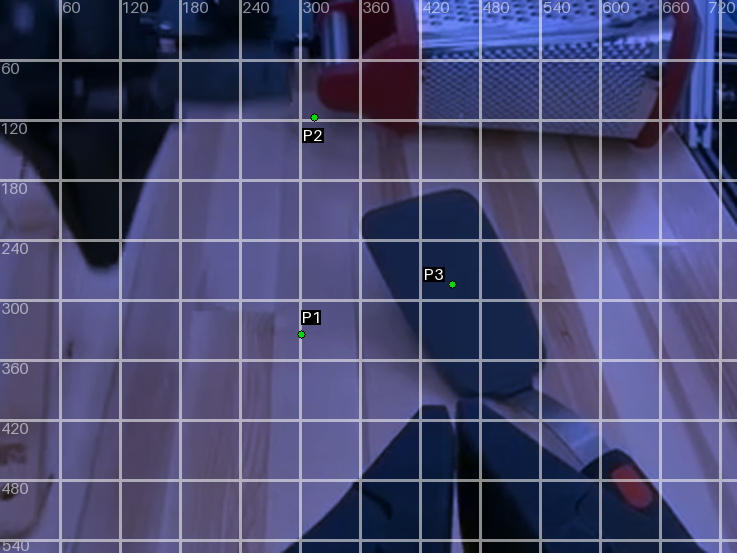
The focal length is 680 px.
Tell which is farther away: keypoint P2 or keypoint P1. keypoint P2
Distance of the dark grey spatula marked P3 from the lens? 14.3 inches
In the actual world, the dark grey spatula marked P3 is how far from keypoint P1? 3.3 inches
